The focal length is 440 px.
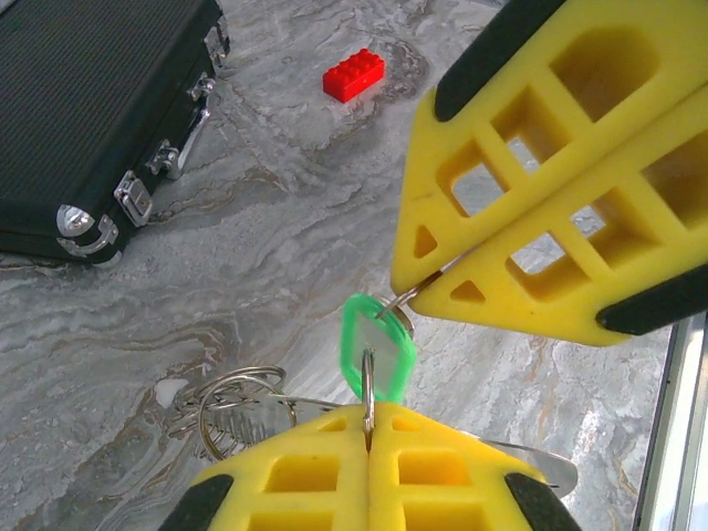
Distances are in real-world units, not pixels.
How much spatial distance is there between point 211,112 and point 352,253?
8.80 inches

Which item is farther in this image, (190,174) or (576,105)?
(190,174)

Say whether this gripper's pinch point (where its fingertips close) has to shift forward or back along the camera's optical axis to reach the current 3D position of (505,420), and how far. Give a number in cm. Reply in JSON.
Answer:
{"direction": "forward", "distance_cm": 19.2}

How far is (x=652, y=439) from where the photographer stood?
280 mm

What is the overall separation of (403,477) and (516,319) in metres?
0.033

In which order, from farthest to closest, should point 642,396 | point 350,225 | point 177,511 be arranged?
point 350,225
point 642,396
point 177,511

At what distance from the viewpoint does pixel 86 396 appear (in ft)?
0.945

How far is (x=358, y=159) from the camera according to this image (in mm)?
407

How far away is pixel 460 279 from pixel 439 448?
29 millimetres

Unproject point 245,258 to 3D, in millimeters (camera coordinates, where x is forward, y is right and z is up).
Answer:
(348, -92, 6)

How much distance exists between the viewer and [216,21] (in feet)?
1.403

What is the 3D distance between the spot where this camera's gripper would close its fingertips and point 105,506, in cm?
24.6

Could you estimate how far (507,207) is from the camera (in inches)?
2.70

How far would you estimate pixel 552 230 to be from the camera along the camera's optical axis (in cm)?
6.7

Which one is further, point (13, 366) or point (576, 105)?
point (13, 366)

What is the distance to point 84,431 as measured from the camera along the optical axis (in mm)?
276

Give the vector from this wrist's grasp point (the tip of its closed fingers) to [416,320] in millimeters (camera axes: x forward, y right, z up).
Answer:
(229, 41, -5)

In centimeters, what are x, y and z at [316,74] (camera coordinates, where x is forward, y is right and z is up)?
(47.5, -4.7, 21.0)

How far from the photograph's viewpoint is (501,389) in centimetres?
29.5

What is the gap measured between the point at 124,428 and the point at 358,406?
25.5 centimetres

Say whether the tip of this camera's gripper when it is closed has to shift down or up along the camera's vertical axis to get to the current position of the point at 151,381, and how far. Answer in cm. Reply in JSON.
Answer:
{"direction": "down", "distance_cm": 4.3}

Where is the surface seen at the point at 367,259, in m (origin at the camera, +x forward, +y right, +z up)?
(0.350, 0.007, 0.005)

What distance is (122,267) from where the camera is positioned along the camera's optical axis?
342 mm

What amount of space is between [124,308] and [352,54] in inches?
13.10

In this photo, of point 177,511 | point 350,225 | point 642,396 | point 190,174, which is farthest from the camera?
point 190,174

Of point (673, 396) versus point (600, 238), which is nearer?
point (600, 238)

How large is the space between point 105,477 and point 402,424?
0.867 ft
